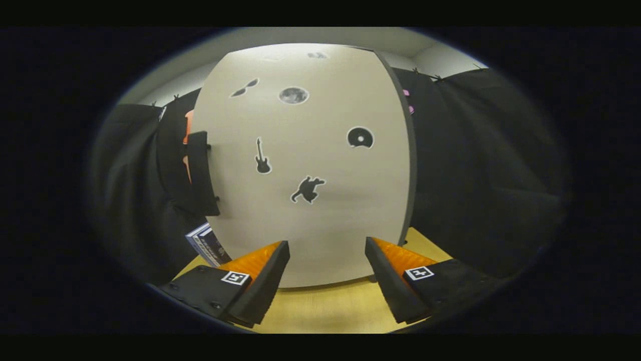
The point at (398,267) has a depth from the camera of 8.7 centimetres.
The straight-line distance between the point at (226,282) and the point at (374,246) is 11.6 centimetres.
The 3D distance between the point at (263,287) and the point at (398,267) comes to 8.5 centimetres.
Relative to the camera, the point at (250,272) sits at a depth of 8.5 centimetres.
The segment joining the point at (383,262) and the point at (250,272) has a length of 9.0 centimetres.
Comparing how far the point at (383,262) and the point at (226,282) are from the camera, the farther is the point at (383,262).
